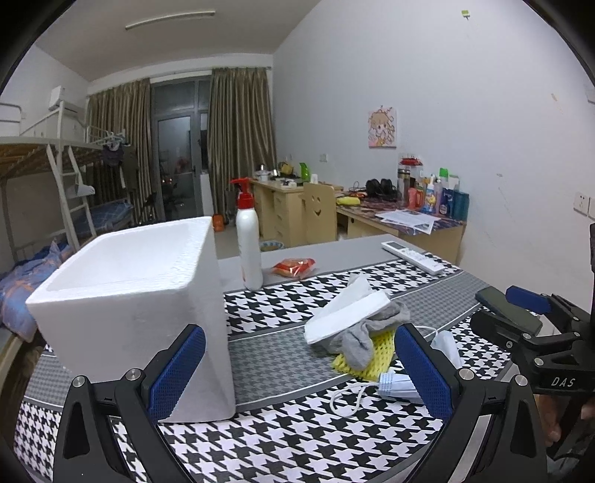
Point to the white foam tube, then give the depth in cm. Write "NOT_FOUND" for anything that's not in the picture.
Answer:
NOT_FOUND
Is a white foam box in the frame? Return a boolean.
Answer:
true
